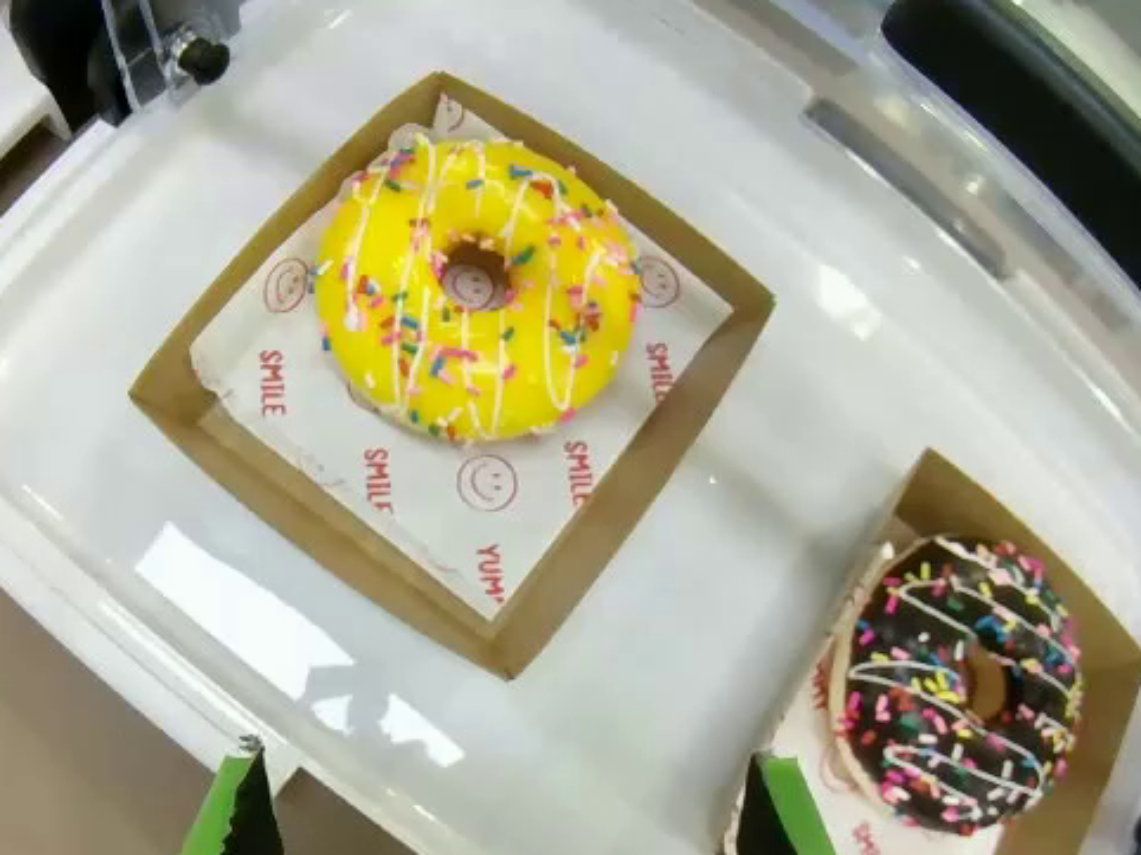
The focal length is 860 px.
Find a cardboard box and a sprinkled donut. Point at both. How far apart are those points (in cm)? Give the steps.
Cardboard box: pixel (169, 391), depth ≈ 22.7 cm
Sprinkled donut: pixel (479, 285), depth ≈ 24.5 cm
Offset in the image plane ≈ 9.3 cm
Depth offset = 24.5 - 22.7 = 1.8 cm
Straight-line distance = √(offset in the image plane² + depth offset²) = √(9.3² + 1.8²) = 9.5 cm
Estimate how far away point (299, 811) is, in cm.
23.9
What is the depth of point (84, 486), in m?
0.236
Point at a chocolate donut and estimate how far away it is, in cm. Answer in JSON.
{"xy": [957, 657], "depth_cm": 22.3}
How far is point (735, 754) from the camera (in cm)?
24.8
